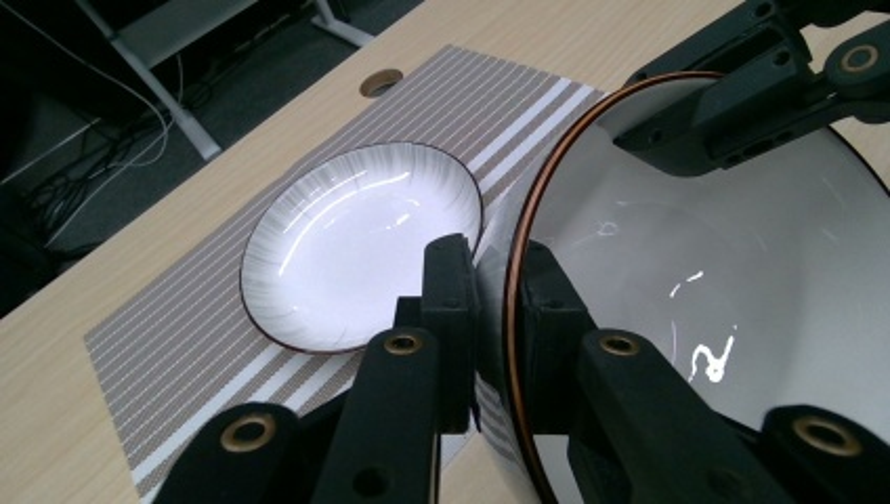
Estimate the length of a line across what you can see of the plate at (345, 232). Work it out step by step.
True size ~ 18.0 cm
Edges: (263, 330), (445, 153)
Apparent size = sqrt((445 - 263)**2 + (330 - 153)**2) = 254 px
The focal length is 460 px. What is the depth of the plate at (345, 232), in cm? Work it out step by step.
Depth = focal length * true size / apparent size = 460 * 18.0 / 254 = 32.6 cm
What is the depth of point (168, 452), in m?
0.29
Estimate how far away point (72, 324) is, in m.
0.40
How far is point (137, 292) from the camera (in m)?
0.40
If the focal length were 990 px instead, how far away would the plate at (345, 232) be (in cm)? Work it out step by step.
Depth = focal length * true size / apparent size = 990 * 18.0 / 254 = 70.2 cm
